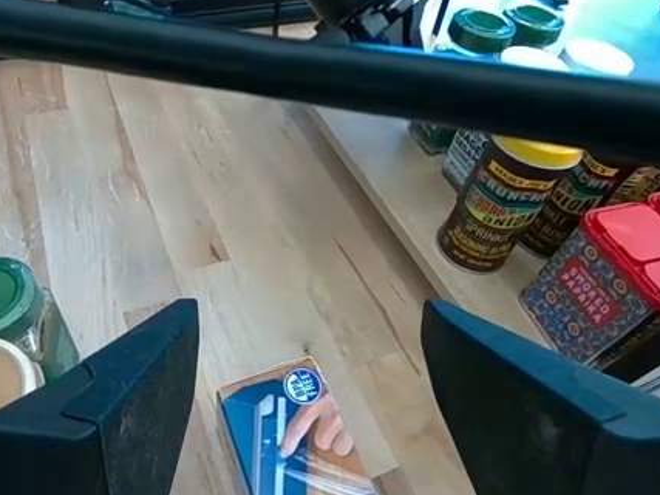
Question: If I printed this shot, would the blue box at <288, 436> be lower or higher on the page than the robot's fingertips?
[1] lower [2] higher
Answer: 1

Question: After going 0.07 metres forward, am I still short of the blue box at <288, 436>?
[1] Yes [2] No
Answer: 1

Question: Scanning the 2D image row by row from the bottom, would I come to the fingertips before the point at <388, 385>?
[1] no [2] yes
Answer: 1

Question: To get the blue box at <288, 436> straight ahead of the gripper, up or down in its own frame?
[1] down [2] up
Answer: 1

